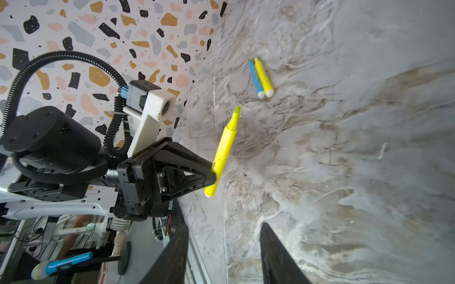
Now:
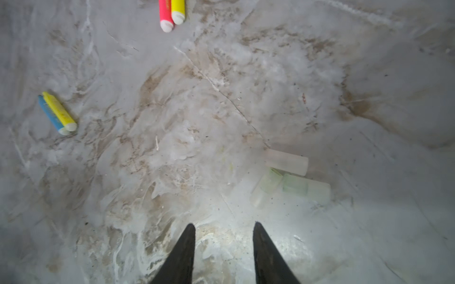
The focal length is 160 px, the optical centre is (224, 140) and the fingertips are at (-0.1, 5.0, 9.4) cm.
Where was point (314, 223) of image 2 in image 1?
out of view
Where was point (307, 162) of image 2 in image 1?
out of view
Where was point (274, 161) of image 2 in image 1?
out of view
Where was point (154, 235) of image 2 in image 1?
[321, 239]
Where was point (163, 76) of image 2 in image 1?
[447, 73]
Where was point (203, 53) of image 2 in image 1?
out of view
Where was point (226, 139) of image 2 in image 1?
out of view
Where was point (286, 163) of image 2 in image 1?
out of view
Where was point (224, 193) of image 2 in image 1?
out of view
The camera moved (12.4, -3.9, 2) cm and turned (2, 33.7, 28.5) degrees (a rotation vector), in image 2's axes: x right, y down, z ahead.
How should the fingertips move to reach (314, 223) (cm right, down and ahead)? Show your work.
In image 1: out of view, so can't triangulate
Depth: about 14.0 cm
Right of the camera: about 8.0 cm
Down from the camera: about 6.8 cm
Offset = (right, down, depth) - fingertips = (8.0, 6.8, 14.0) - (-0.1, 5.0, 9.4) = (8.1, 1.8, 4.6) cm
Between the fingers? no
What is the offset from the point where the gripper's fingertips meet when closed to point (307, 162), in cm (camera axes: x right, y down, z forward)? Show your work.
In image 1: out of view, so can't triangulate
Depth: about 13.8 cm
Right of the camera = (x - centre x) * depth / focal length = (307 - 224) * 13.8 / 160 = 7.2 cm
Down from the camera = (y - centre y) * depth / focal length = (162 - 140) * 13.8 / 160 = 1.9 cm
Offset = (right, down, depth) - fingertips = (7.2, 1.9, 13.8) - (-0.1, 5.0, 9.4) = (7.3, -3.1, 4.4) cm
Between the fingers? no
